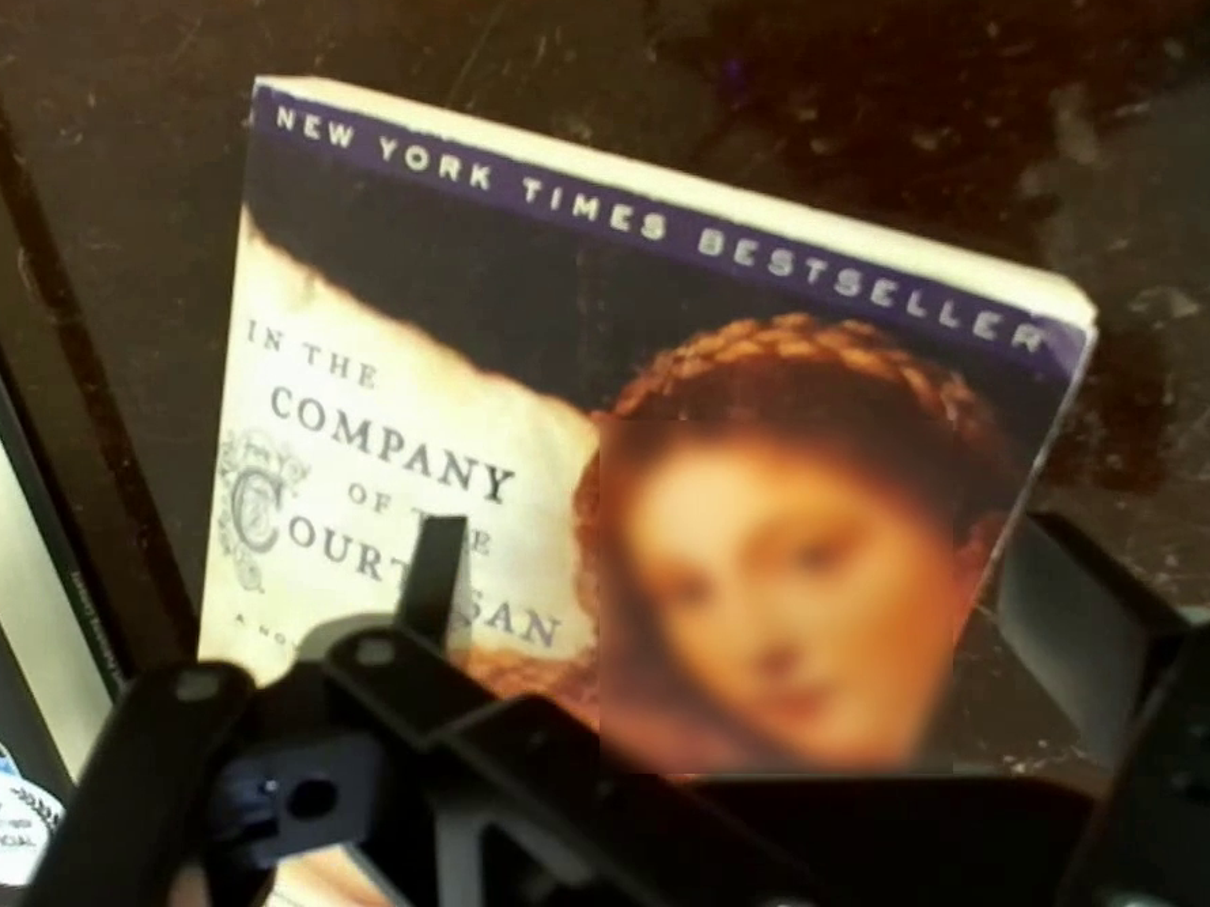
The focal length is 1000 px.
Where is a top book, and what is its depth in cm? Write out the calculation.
Location: (719, 388)
Edge pixels: (227, 362), (991, 562)
Apparent size = √((991 - 227)² + (562 - 362)²) = 790 px
Real size ≈ 13.7 cm
Depth = focal length · real size / apparent size = 1000 · 13.7 / 790 = 17.3 cm
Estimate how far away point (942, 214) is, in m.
0.173
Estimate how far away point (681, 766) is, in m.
0.181
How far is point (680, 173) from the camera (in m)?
0.180
